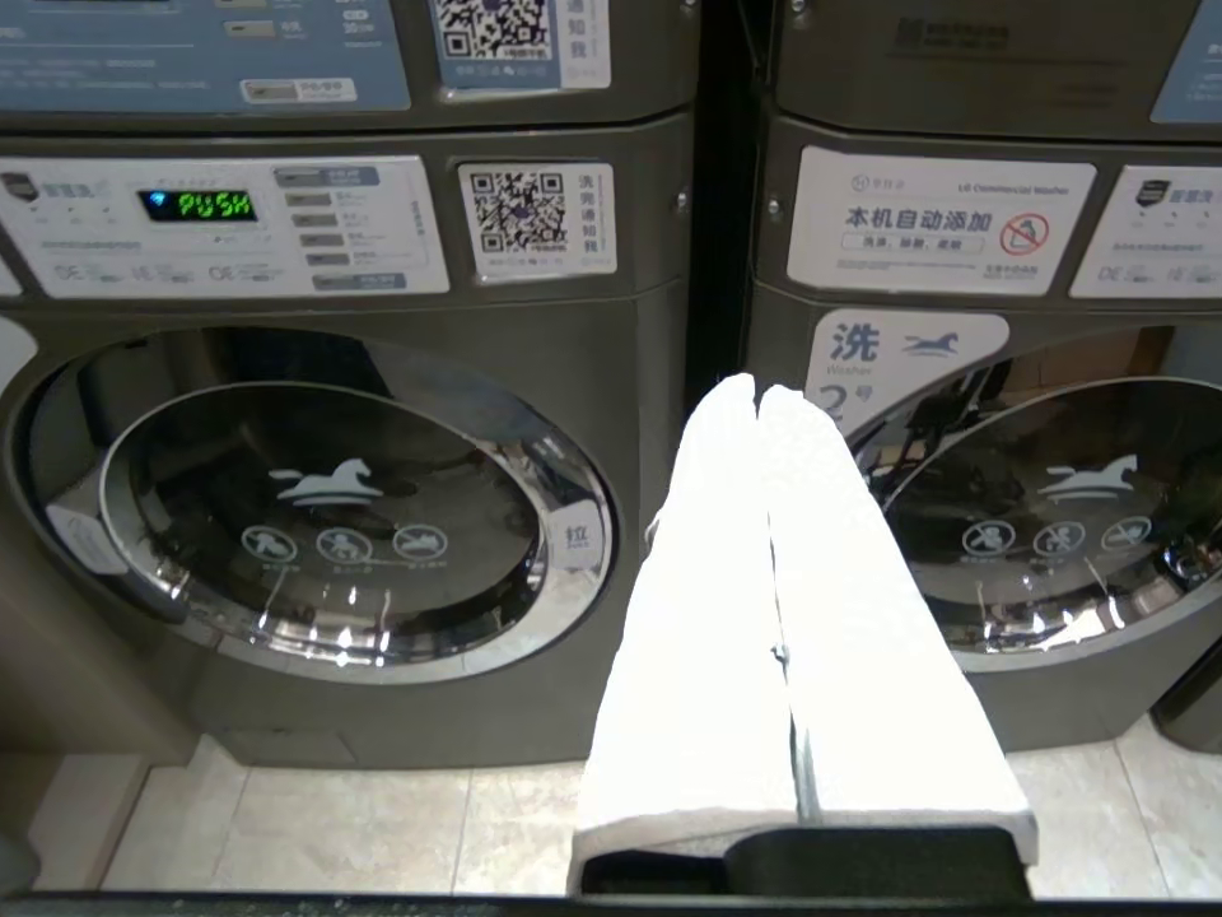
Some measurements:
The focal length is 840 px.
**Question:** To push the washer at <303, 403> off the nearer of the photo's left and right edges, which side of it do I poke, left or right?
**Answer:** Right.

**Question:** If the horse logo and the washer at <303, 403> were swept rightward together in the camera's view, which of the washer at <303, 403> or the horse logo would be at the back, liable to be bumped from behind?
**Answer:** The washer.

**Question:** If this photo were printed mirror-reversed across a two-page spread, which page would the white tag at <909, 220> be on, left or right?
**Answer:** Left.

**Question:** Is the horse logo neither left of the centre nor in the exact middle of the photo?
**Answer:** Yes.

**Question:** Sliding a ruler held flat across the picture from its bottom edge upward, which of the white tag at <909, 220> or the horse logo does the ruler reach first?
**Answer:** The horse logo.

